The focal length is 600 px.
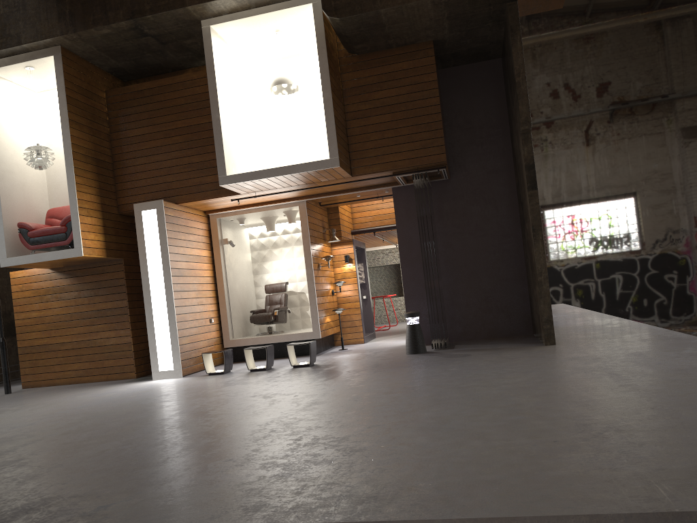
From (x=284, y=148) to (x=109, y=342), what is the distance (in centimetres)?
486

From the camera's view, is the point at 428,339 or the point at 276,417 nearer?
the point at 276,417

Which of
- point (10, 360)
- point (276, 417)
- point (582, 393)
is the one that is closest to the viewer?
point (582, 393)

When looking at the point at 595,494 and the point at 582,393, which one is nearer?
the point at 595,494

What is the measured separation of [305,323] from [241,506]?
1022cm

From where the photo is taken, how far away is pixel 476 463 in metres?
3.52

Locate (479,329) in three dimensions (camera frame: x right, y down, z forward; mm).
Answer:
(2423, 695, 11149)

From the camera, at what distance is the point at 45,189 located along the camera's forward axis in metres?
11.4

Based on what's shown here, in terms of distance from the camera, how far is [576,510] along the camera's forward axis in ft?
8.73

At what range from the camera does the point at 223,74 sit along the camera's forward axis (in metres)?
10.0

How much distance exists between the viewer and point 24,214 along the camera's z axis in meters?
10.8

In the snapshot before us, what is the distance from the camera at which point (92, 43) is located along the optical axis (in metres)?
10.1

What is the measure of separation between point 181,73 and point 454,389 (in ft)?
28.4

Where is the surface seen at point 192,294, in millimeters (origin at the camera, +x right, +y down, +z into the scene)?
(-2869, 53, 11072)

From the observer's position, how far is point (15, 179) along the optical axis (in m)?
10.7

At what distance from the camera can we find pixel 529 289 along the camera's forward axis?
10586mm

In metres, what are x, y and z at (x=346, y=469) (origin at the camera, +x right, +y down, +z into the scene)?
(-0.01, 1.09, 3.70)

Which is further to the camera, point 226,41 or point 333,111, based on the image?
point 226,41

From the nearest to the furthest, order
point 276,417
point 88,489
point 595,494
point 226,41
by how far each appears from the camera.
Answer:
point 595,494 → point 88,489 → point 276,417 → point 226,41

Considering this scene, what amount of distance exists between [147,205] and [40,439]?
5416 mm

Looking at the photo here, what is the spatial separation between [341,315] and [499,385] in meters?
7.45

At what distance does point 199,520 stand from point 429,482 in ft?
4.03

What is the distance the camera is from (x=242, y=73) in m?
10.9
